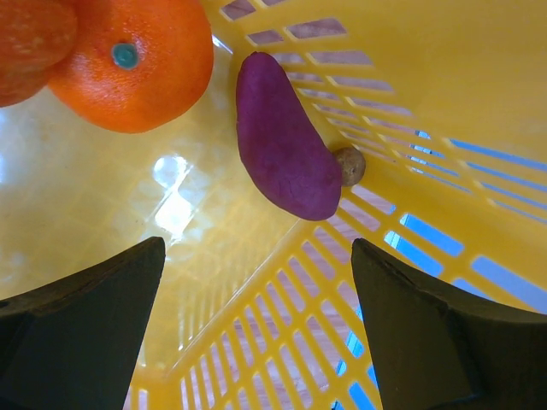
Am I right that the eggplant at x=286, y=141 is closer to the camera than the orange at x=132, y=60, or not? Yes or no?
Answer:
no
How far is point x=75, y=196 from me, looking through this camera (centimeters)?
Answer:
Roughly 20.1cm.
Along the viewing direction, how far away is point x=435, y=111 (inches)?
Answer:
Approximately 4.6in.
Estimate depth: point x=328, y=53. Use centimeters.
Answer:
About 13.2cm from the camera.
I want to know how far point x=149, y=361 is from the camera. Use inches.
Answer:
Around 11.0in.
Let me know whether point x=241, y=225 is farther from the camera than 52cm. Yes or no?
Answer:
no
